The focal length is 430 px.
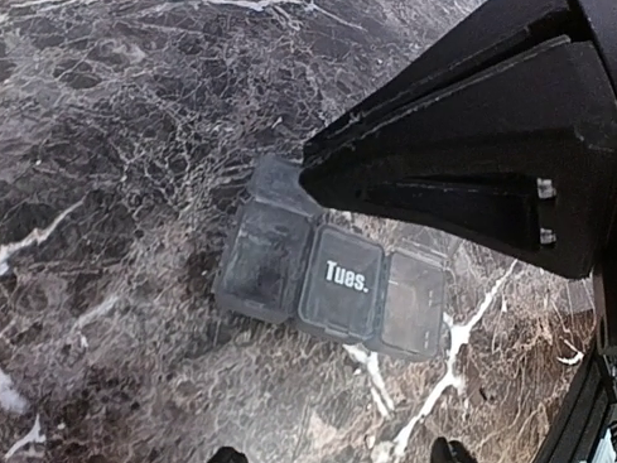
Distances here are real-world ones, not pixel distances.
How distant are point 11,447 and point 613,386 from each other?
0.45 meters

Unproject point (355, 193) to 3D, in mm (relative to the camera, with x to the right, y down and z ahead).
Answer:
(12, -10, 111)

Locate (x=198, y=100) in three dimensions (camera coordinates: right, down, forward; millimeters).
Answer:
(-48, -57, 179)

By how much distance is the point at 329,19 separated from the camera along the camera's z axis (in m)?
0.25

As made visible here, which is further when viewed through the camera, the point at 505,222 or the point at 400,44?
the point at 400,44

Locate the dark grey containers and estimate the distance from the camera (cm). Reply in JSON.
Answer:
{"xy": [336, 284], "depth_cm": 14.0}

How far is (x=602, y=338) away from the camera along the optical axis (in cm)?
8.3

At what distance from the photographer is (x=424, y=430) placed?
18.9cm

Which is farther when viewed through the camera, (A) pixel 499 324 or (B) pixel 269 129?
(A) pixel 499 324

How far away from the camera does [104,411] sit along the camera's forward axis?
119 mm

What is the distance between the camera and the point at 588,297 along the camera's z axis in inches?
14.07

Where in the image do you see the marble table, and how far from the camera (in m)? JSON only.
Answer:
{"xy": [88, 121], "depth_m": 0.147}

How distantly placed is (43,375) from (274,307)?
7.8 cm

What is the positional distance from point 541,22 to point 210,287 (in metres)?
0.13

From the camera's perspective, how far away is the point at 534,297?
0.29 metres

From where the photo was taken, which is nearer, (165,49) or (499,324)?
(165,49)

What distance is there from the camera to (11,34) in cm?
13.5

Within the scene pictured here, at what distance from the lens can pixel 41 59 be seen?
141mm

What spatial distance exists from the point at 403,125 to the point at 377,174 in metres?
0.01
